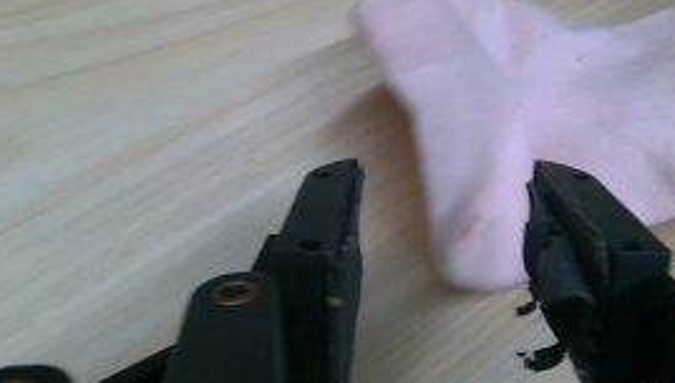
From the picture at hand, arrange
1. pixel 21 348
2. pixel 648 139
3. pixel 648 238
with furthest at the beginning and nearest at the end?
pixel 648 139, pixel 21 348, pixel 648 238

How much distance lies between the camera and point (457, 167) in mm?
117

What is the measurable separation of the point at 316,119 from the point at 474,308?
5.9 centimetres

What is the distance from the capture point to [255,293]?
0.072 meters

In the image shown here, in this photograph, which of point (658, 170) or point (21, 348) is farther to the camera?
point (658, 170)

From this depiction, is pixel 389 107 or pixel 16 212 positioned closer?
pixel 16 212

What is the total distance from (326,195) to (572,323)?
0.041 meters

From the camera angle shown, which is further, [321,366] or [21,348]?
[21,348]

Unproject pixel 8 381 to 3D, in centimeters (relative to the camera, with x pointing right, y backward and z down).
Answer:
(-3.6, -6.4, 2.1)

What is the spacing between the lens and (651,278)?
0.067 m

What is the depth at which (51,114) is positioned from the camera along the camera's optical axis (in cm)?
12.7

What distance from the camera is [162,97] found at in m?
0.133

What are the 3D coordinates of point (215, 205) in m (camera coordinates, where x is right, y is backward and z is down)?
(-0.026, -0.123, 0.003)

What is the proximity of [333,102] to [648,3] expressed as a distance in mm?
124

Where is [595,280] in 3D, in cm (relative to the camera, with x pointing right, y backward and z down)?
(3.5, -7.0, 1.2)

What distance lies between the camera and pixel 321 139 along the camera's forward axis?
0.135m

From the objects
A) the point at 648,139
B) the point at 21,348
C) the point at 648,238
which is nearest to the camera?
the point at 648,238

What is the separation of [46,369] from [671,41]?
16.8cm

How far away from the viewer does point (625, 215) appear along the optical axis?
0.075 m

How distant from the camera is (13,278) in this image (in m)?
0.111

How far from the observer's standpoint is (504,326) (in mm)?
121

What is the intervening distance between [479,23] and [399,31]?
2.9 centimetres

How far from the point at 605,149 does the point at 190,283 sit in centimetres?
9.9
